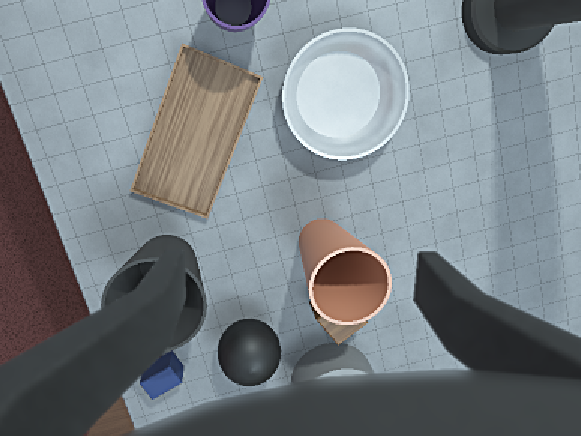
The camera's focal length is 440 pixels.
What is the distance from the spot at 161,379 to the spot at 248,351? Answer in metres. 0.11
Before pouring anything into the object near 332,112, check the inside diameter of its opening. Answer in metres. 0.11
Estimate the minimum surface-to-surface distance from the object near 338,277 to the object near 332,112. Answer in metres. 0.07
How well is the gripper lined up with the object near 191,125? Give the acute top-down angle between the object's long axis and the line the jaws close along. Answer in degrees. 68
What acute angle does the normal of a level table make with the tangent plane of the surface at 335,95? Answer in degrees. 90
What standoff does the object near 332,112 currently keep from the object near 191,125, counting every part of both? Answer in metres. 0.02
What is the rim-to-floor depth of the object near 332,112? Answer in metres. 0.03
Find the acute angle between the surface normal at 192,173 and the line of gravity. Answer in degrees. 0
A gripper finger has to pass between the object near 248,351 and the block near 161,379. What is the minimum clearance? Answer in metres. 0.05
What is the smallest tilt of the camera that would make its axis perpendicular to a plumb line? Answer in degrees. 70
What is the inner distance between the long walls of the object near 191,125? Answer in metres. 0.08
